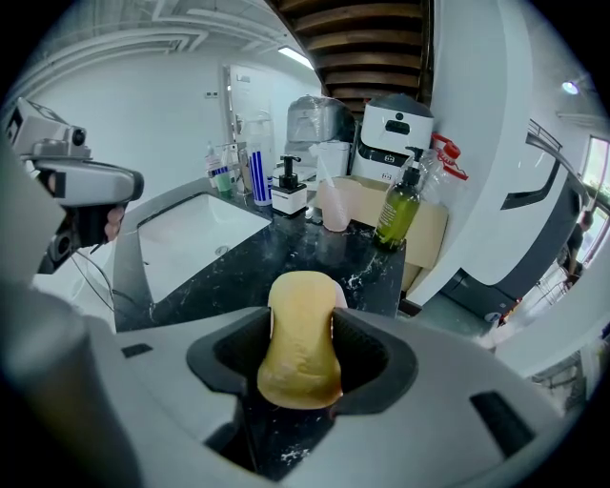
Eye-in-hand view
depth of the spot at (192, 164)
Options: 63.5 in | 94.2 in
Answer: 63.5 in
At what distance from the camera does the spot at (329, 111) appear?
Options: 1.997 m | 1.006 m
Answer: 1.006 m
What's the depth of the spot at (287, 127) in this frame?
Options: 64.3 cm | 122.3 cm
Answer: 122.3 cm
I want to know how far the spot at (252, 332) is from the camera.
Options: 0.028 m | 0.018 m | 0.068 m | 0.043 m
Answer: 0.068 m
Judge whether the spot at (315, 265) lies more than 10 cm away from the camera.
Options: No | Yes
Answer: Yes
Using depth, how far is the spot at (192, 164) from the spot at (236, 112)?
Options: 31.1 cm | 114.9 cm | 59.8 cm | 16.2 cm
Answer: 114.9 cm
